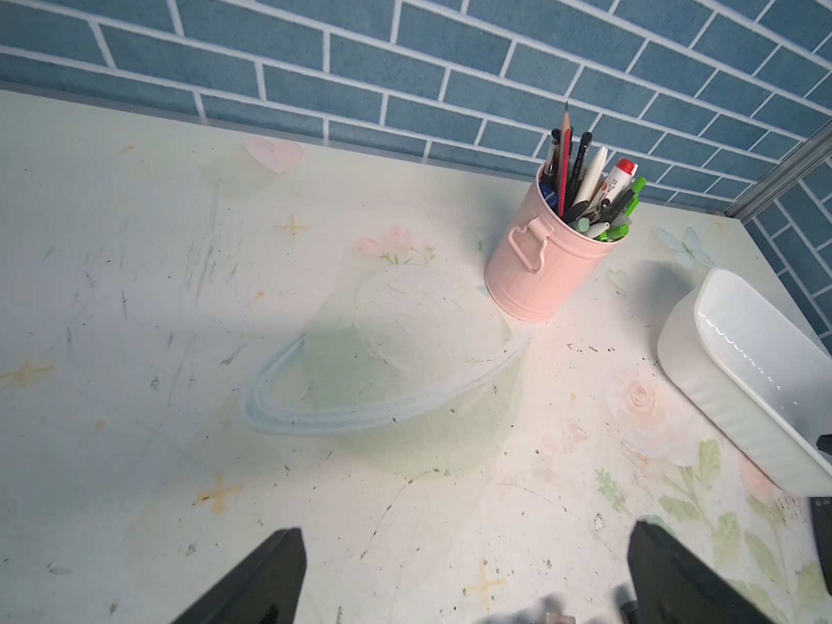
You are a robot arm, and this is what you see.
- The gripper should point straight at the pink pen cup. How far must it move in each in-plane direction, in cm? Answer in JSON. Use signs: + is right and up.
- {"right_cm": 6.8, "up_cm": 0.6}
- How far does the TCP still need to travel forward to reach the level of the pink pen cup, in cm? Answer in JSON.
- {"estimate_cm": 23.4}
